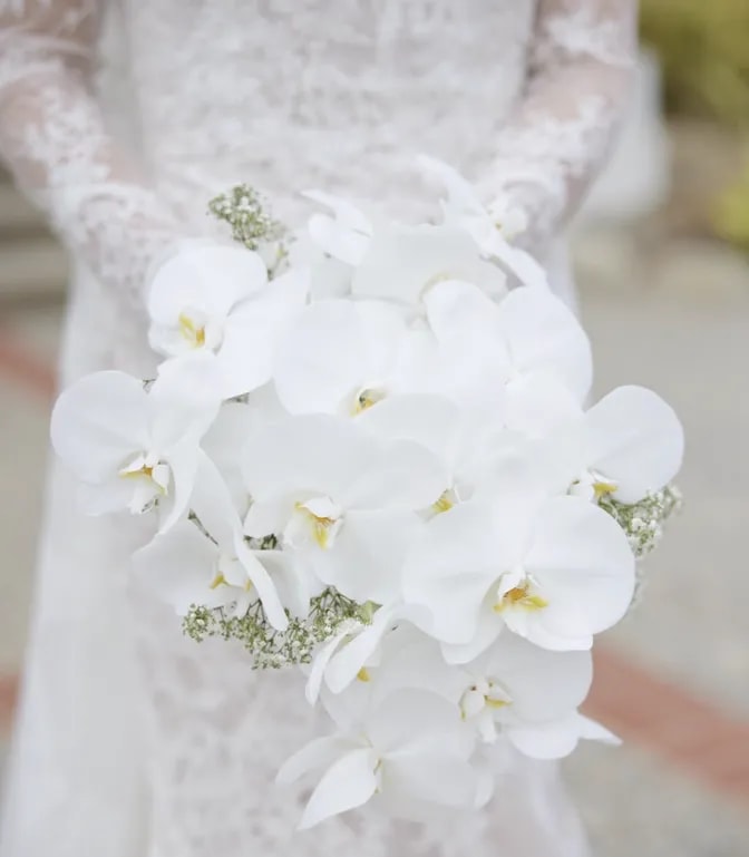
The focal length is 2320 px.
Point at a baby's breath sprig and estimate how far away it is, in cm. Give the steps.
Pixel: (278, 641)
Edges: (186, 634), (371, 619)
Size in the image = √((371 − 186)² + (634 − 619)²) = 186 px
Physical size ≈ 7.7 cm
Distance from the camera = focal length × physical size / size in the image = 2320 × 7.7 / 186 = 96.0 cm
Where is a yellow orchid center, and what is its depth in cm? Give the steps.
Pixel: (320, 519)
Edges: (311, 500), (331, 544)
Size in the image = √((331 − 311)² + (544 − 500)²) = 48 px
Physical size ≈ 1.9 cm
Distance from the camera = focal length × physical size / size in the image = 2320 × 1.9 / 48 = 91.8 cm
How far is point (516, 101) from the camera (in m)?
1.234
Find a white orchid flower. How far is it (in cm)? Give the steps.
Pixel: (493, 685)
Edges: (379, 659), (577, 705)
Size in the image = √((577 − 379)² + (705 − 659)²) = 203 px
Physical size ≈ 8.6 cm
Distance from the camera = focal length × physical size / size in the image = 2320 × 8.6 / 203 = 98.3 cm
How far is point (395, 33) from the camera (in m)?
1.178
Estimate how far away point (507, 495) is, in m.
0.952
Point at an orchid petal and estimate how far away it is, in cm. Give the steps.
Pixel: (579, 570)
Edges: (575, 497), (580, 636)
Size in the image = √((580 − 575)² + (636 − 497)²) = 139 px
Physical size ≈ 5.8 cm
Distance from the camera = focal length × physical size / size in the image = 2320 × 5.8 / 139 = 96.8 cm
